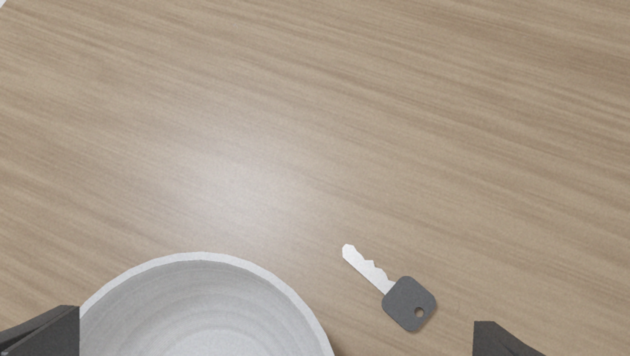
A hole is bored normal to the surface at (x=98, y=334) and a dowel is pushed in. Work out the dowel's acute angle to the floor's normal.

Around 67 degrees

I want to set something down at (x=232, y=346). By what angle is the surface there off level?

Around 1 degree

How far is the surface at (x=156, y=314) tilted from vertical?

Around 42 degrees

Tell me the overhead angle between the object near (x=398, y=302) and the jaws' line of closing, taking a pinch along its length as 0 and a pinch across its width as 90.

Around 41 degrees

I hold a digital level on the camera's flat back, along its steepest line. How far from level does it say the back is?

Around 22 degrees

